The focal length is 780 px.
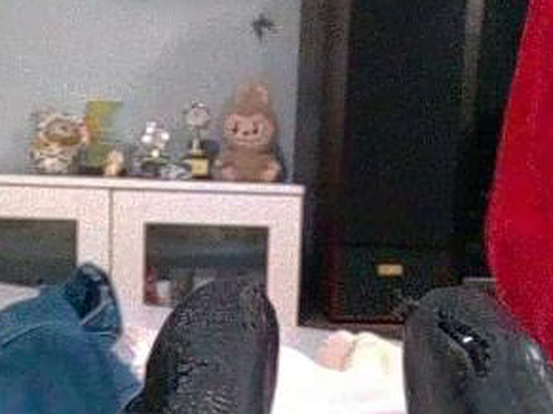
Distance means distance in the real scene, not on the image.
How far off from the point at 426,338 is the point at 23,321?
0.523 m

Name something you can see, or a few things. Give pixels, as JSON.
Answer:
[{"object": "white cabinet", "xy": [105, 226]}]

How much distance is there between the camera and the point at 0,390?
0.503 metres

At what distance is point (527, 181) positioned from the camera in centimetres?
35.4

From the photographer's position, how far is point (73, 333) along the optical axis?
1.735 feet

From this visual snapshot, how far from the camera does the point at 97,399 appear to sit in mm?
491

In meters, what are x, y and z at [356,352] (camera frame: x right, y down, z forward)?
(0.073, 0.134, 0.701)

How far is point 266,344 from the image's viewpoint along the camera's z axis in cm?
8.1

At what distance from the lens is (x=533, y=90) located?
1.132ft

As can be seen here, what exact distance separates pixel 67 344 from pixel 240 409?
1.579 feet

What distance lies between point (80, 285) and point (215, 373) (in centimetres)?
62.0

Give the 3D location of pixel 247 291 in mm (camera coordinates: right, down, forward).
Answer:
(-3, 10, 90)

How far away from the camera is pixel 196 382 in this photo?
0.069 m

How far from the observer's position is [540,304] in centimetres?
34.6
